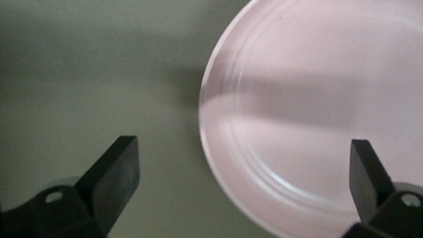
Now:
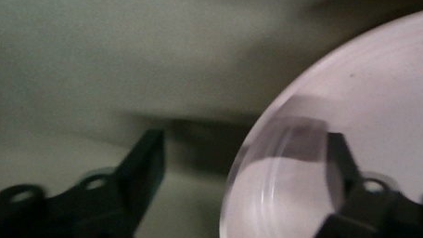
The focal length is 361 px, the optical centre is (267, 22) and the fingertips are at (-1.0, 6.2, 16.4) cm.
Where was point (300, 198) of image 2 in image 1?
[254, 116]
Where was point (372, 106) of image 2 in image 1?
[298, 40]
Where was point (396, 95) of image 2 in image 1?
[313, 30]
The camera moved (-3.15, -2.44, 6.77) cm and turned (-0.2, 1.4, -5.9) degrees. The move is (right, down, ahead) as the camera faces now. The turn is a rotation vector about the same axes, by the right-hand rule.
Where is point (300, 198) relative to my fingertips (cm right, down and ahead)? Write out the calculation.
Same point in image 1: (254, 116)
Lens distortion: small
With the camera's turn undone = (254, 116) rotated by (0.2, -1.4, 5.9) degrees = (236, 113)
Shift in y = 113 - 198 = -85 px
Pixels from centre = 113 - 22 = 91 px
Depth = (focal length * move down - pixels from centre * move ahead) / shift = (361 * (-2.44) - 91 * 6.77) / (-85) = (-880.84 - 616.07) / (-85) = -1496.91 / (-85) = 17.6 cm
Right of the camera = (x - centre x) * depth / focal length = (300 - 267) * 17.6 / 361 = 1.6 cm
Down from the camera = (y - centre y) * depth / focal length = (198 - 22) * 17.6 / 361 = 8.6 cm
From the fingertips = (right, down, depth) - fingertips = (1.6, 8.6, 17.6) - (-1.0, 6.2, 16.4) = (2.6, 2.4, 1.2) cm
Between the fingers? no
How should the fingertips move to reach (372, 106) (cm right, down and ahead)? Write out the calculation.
Same point in image 1: (298, 40)
Lens distortion: small
With the camera's turn undone = (298, 40) rotated by (0.2, -1.4, 5.9) degrees = (287, 41)
Shift in x = 287 - 372 = -85 px
Pixels from centre = 287 - 267 = 20 px
Depth = (focal length * move right - pixels from centre * move ahead) / shift = (361 * (-3.15) - 20 * 6.77) / (-85) = (-1137.15 - 135.4) / (-85) = -1272.55 / (-85) = 15.0 cm
Right of the camera = (x - centre x) * depth / focal length = (372 - 267) * 15.0 / 361 = 4.4 cm
Down from the camera = (y - centre y) * depth / focal length = (106 - 22) * 15.0 / 361 = 3.5 cm
From the fingertips = (right, down, depth) - fingertips = (4.4, 3.5, 15.0) - (-1.0, 6.2, 16.4) = (5.4, -2.7, -1.4) cm
Between the fingers? no
